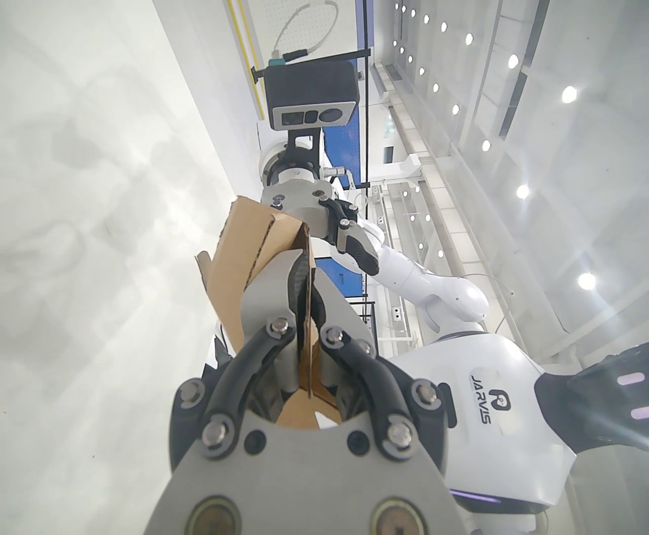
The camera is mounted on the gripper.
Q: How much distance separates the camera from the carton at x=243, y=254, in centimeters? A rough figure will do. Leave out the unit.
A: 12
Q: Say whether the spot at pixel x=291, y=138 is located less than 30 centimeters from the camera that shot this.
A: yes
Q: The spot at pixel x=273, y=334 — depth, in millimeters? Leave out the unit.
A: 86
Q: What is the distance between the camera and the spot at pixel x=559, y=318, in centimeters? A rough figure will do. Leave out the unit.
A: 331
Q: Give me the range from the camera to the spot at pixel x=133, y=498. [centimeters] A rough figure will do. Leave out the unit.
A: 29
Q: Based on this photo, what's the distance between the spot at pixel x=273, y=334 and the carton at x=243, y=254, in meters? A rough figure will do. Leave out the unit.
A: 0.05
